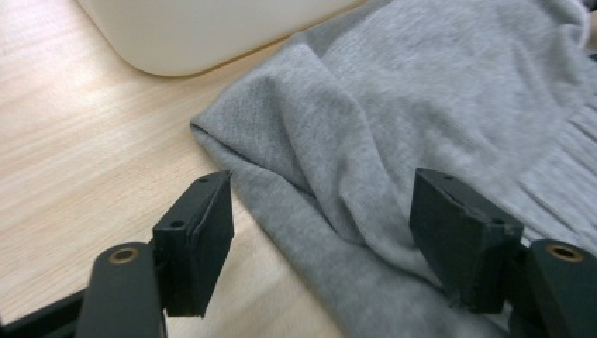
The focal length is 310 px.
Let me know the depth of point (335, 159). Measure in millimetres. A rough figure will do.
108
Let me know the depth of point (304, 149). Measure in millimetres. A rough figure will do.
107
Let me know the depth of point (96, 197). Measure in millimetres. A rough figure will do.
123
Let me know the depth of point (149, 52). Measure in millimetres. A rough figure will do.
142
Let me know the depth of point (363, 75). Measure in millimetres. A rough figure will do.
154
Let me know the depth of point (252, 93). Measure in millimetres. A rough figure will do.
117
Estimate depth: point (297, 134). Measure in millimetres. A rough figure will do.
108
